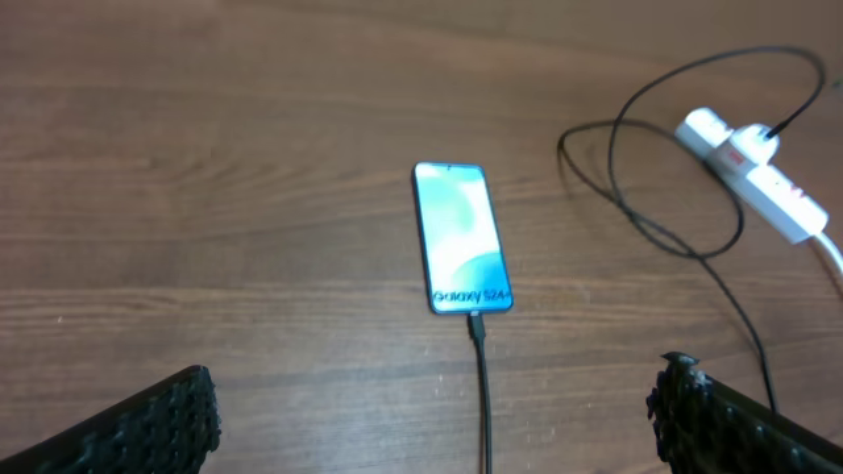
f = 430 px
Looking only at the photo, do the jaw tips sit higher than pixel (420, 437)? yes
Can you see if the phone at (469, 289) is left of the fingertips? no
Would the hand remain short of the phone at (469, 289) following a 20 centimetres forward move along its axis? yes
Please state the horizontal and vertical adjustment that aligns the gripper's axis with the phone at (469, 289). right: 4.1 centimetres, down: 13.2 centimetres
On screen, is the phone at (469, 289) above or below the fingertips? above
